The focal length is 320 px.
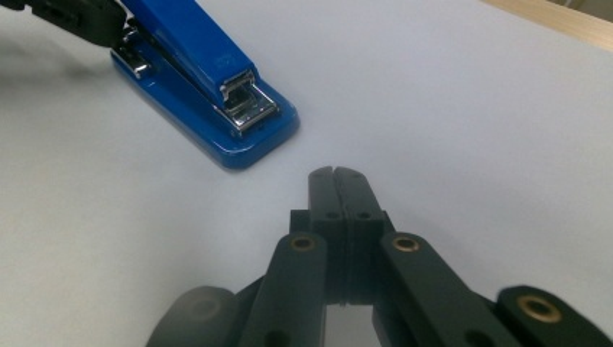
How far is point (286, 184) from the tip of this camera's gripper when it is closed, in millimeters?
43

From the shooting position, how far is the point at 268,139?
0.16 m

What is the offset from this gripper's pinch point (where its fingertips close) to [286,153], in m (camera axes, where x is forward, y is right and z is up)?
(0.050, -0.019, 0.016)

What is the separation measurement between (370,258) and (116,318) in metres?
0.10

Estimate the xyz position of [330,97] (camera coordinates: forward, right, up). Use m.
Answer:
(0.188, 0.015, 0.045)

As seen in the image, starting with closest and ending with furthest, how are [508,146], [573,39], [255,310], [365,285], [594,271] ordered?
1. [255,310]
2. [365,285]
3. [594,271]
4. [508,146]
5. [573,39]

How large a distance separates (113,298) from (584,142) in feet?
0.79

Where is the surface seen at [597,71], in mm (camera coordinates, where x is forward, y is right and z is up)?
(207, 193, 67)

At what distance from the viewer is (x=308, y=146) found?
0.17 metres

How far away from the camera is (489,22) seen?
9.54 inches

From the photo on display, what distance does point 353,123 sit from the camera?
0.577 ft

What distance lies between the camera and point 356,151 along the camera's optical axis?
164 millimetres

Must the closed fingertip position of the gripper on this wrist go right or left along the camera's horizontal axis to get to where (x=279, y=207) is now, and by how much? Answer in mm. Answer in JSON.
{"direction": "left", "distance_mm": 21}

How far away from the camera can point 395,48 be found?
21.9 cm

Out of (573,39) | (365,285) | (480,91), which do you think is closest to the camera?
(365,285)

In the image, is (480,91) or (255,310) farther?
(480,91)

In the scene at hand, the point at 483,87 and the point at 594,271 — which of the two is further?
the point at 483,87

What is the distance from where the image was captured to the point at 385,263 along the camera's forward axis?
67 millimetres

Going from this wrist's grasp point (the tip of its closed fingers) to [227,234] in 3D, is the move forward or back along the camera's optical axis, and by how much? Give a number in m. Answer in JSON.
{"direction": "forward", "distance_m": 0.023}

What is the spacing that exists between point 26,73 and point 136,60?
0.267ft

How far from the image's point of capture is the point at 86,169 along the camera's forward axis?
0.15m

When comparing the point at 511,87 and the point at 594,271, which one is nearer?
the point at 594,271

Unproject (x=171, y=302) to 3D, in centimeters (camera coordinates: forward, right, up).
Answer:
(11.9, -5.1, -5.0)

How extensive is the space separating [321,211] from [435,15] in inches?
9.28

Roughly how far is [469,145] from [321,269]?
0.14m

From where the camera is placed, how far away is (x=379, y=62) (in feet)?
0.69

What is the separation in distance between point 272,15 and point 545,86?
7.71 inches
